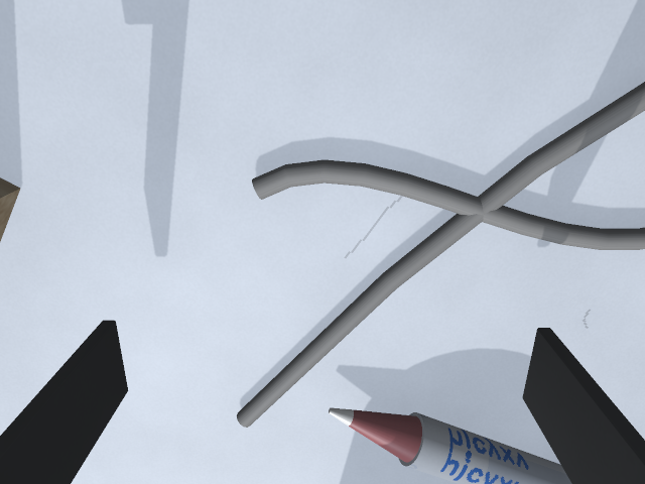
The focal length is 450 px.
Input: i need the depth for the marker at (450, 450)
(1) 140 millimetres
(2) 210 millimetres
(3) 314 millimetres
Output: (1)
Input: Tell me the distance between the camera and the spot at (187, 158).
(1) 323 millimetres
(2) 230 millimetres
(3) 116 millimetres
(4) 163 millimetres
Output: (3)
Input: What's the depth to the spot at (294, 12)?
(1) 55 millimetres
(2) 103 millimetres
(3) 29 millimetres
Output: (2)
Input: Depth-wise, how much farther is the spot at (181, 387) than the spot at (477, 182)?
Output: 27 millimetres
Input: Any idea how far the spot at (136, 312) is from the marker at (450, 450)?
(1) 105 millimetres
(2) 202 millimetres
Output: (1)
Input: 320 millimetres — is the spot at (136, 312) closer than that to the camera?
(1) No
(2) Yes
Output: (2)
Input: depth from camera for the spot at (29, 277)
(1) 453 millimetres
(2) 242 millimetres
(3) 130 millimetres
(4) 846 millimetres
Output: (3)
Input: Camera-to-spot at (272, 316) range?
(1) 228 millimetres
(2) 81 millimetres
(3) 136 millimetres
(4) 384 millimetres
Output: (3)
